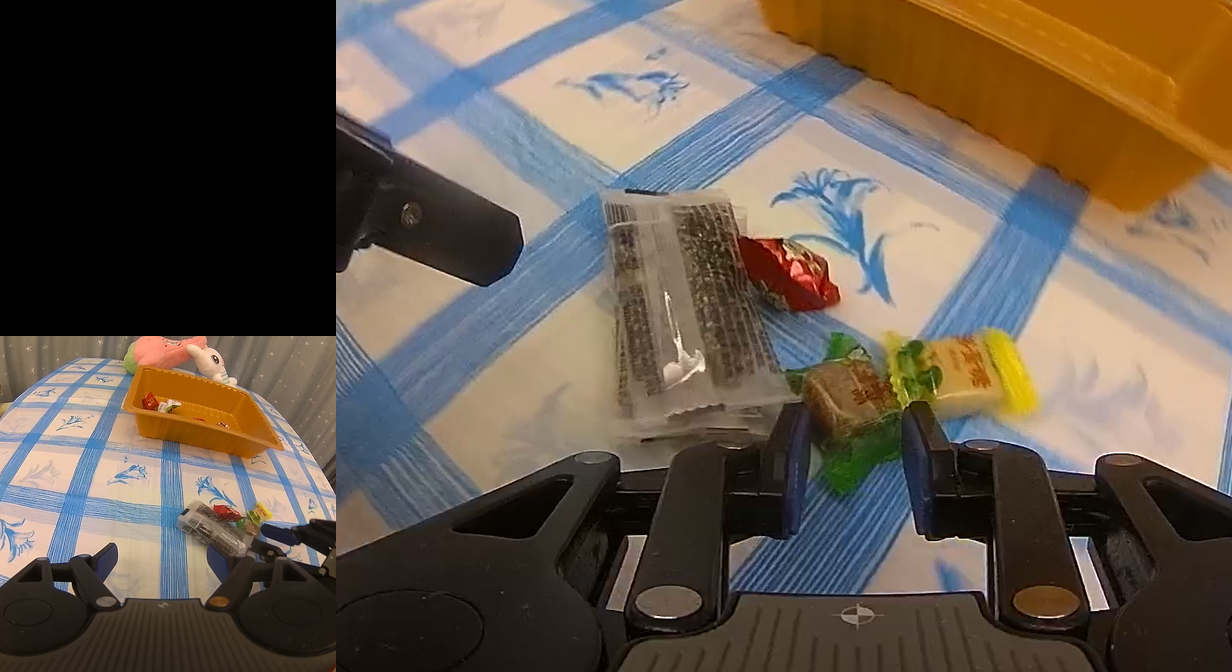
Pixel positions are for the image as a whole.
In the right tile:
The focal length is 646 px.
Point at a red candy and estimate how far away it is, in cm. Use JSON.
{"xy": [790, 273], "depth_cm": 18.4}
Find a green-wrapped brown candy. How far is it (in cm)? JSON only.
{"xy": [848, 406], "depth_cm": 14.8}
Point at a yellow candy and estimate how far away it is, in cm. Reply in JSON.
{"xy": [969, 369], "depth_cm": 18.1}
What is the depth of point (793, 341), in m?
0.19
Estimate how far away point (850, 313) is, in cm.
20.3
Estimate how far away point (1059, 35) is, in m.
0.37
